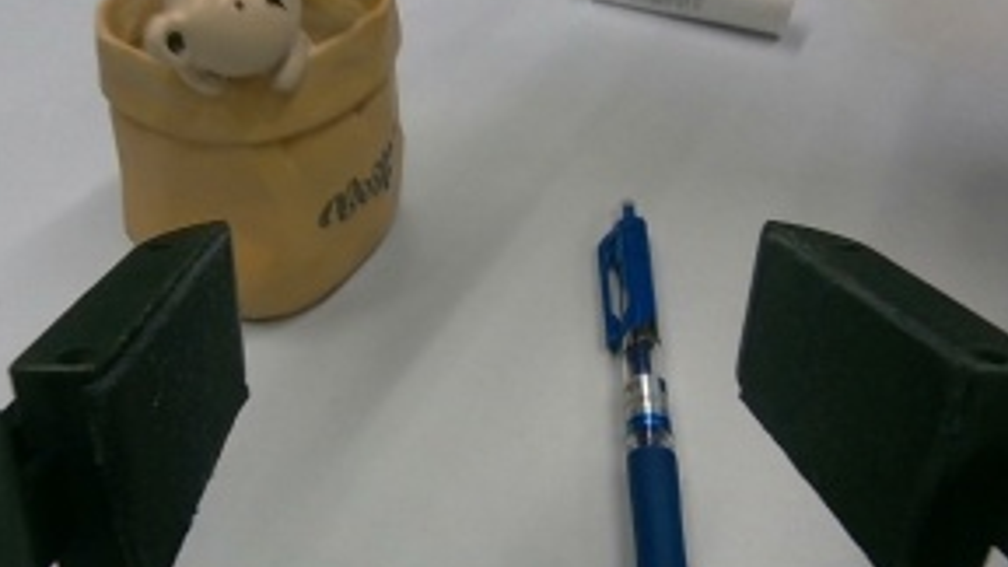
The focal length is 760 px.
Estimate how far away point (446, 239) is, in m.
0.24
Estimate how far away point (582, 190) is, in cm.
26.4
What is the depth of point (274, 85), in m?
0.17
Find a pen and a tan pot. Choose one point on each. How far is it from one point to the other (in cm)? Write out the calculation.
Pen: at (628, 302), depth: about 21.6 cm
Tan pot: at (278, 162), depth: about 18.3 cm
Offset across the image: about 9.8 cm
Depth offset = 21.6 - 18.3 = 3.3 cm
Distance = sqrt(offset across the image^2 + depth offset^2) = sqrt(9.8^2 + 3.3^2) = 10.3 cm
